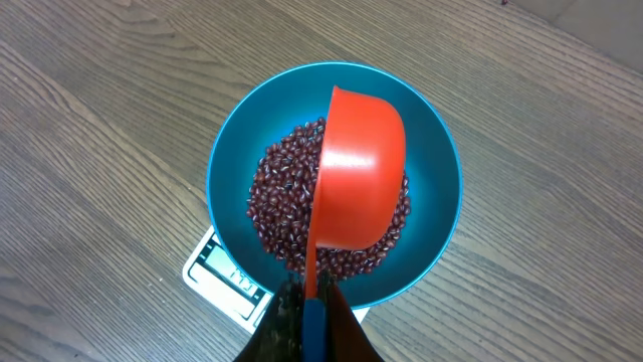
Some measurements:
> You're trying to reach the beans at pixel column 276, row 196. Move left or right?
Left.
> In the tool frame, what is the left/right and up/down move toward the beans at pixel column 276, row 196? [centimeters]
3.4cm left, 4.8cm down.
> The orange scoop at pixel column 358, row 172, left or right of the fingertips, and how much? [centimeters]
1.3cm right.
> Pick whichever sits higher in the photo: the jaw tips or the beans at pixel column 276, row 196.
The beans at pixel column 276, row 196.
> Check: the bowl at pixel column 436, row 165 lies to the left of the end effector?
No.
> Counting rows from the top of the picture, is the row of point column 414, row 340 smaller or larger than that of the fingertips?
Larger.
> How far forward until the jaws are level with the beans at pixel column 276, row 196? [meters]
About 0.156m.
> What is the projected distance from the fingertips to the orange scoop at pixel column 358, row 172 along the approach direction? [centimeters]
About 2.5cm.
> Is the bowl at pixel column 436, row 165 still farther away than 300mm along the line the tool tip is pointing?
No.
